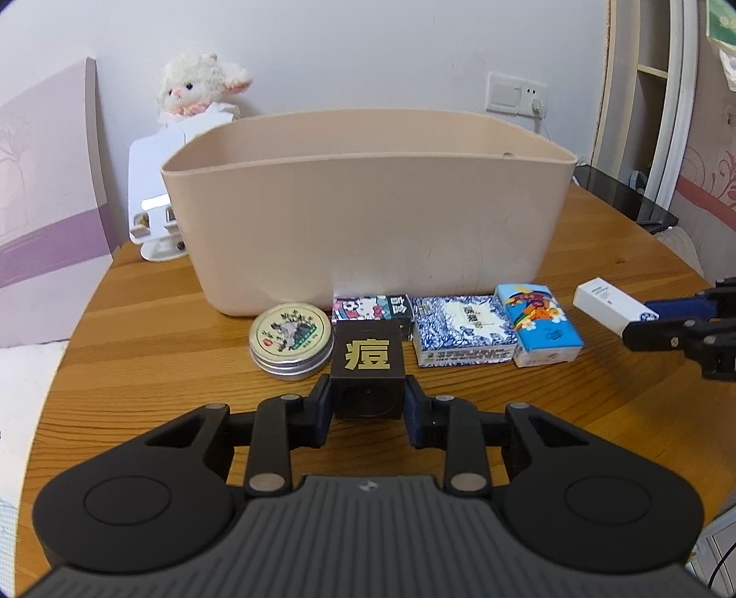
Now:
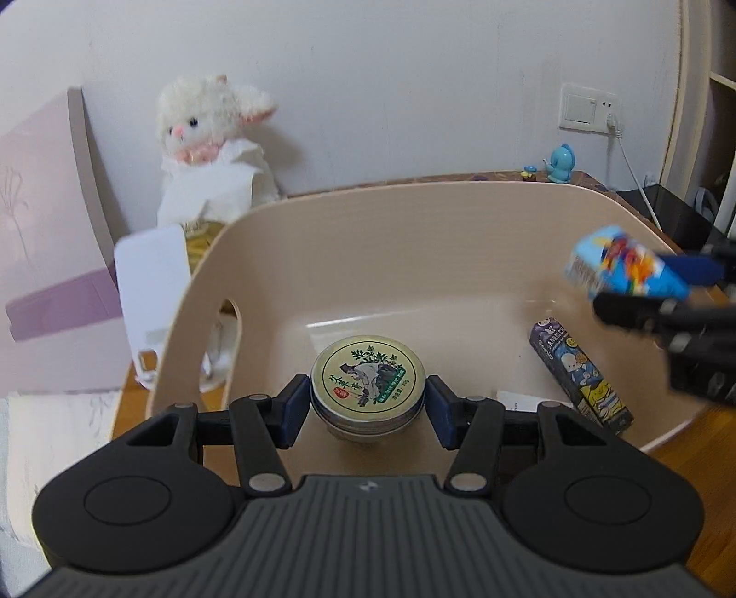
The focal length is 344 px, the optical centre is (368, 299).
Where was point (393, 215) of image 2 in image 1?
[329, 128]
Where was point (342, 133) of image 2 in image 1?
[301, 108]
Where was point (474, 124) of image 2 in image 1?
[410, 104]
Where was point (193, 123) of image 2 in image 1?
[189, 86]
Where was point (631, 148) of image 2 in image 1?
[558, 131]
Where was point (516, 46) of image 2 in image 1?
[447, 42]
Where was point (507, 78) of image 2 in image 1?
[439, 67]
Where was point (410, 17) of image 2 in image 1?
[360, 19]
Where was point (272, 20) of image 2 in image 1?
[254, 17]
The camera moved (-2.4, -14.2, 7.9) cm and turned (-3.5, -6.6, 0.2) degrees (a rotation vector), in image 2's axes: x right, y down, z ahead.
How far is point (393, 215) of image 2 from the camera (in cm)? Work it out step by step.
Match in image 1: (329, 128)
Lens distortion: too large to triangulate
Estimated depth ≈ 24.8 cm
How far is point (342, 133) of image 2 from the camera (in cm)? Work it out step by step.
Match in image 1: (301, 108)
Lens distortion: too large to triangulate
Estimated depth ≈ 47.8 cm
